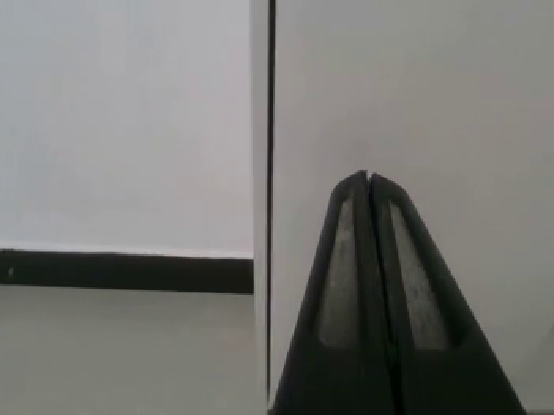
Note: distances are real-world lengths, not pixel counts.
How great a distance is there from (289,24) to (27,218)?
452mm

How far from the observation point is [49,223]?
1.699 ft

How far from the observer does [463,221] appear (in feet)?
0.60

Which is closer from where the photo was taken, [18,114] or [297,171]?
[297,171]

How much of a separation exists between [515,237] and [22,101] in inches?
15.86

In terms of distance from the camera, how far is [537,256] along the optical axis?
19.7cm

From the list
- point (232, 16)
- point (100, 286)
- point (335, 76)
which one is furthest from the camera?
point (100, 286)

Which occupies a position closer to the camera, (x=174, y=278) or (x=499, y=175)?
(x=499, y=175)

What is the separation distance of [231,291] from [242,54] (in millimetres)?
217

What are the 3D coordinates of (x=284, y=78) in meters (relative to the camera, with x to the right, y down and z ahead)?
(0.003, -0.037, 0.147)

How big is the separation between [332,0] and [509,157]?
8.0cm

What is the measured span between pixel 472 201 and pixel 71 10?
339 millimetres

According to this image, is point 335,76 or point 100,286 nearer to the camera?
point 335,76

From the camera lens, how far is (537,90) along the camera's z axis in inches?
5.88

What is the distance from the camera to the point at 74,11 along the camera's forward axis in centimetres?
39.4

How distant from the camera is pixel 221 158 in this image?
18.34 inches

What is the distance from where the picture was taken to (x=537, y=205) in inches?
7.08

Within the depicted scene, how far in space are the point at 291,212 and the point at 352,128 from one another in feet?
0.13

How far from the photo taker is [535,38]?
0.14 metres

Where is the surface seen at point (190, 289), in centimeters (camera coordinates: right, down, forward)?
(-8.0, 7.7, 49.5)

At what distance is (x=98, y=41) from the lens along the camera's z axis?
0.41 metres

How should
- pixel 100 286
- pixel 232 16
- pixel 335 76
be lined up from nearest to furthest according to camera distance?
pixel 335 76
pixel 232 16
pixel 100 286

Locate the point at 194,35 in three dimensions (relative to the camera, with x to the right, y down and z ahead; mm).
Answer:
(-61, -130, 399)
